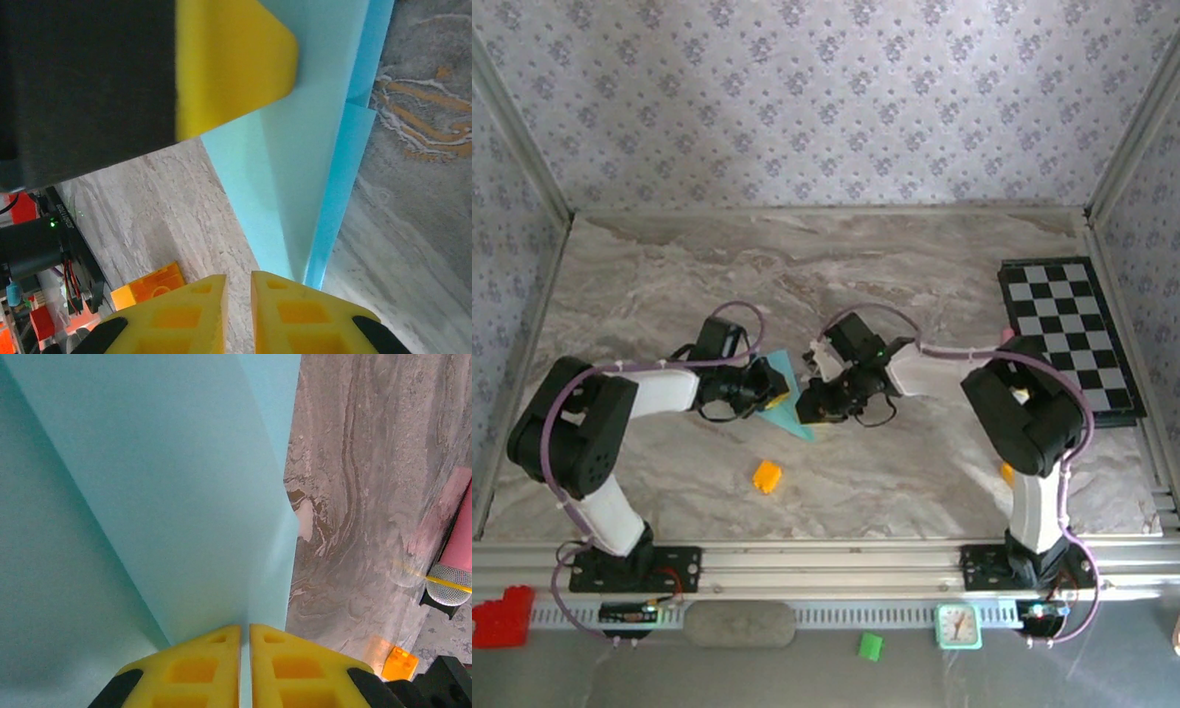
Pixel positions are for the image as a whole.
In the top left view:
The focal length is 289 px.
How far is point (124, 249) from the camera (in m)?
0.234
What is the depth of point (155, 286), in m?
0.165
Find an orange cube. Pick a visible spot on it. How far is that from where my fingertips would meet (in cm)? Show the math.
Where the fingertips would meet: at (240, 286), depth ≈ 9.3 cm
Orange cube: at (151, 287), depth ≈ 16.3 cm
Ahead = object depth - fingertip depth = 16.3 - 9.3 = 7.0 cm
Right of the fingertips ≈ -5.0 cm
Down from the fingertips ≈ 2.7 cm
Distance = √(ahead² + right² + down²) = √(7.0² + (-5.0)² + 2.7²) = 9.0 cm
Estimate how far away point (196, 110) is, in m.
0.058
